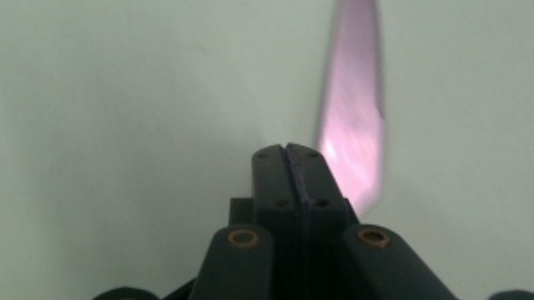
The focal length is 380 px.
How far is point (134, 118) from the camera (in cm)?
14.1
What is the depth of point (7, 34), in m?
0.15
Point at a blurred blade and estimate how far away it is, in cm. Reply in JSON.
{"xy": [355, 102], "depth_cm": 13.0}
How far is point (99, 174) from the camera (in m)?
0.14
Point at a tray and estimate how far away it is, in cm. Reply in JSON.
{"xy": [97, 76], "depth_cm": 14.6}
